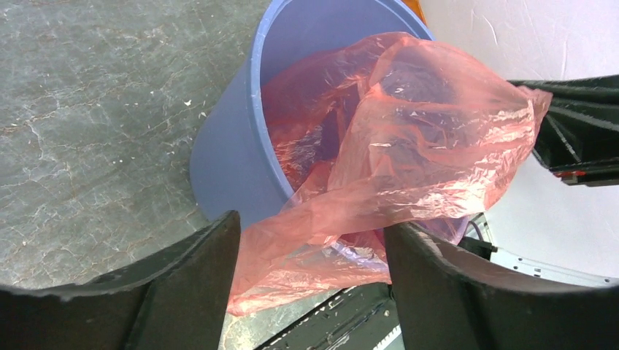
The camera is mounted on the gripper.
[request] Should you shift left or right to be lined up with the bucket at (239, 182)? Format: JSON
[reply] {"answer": "left"}
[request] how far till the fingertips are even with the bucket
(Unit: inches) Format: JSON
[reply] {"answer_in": 2.7}
